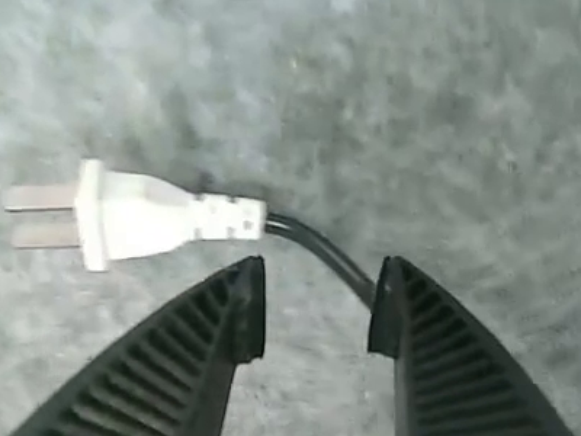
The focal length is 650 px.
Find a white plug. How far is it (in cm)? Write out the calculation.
Location: (131, 214)
Edges: (123, 257), (144, 174)
Apparent size = sqrt((144 - 123)^2 + (257 - 174)^2) = 86 px
Real size: about 1.9 cm
Distance = focal length * real size / apparent size = 650 * 1.9 / 86 = 14.4 cm
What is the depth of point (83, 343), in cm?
15.5
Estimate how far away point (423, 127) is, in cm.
14.2
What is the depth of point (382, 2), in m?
0.140
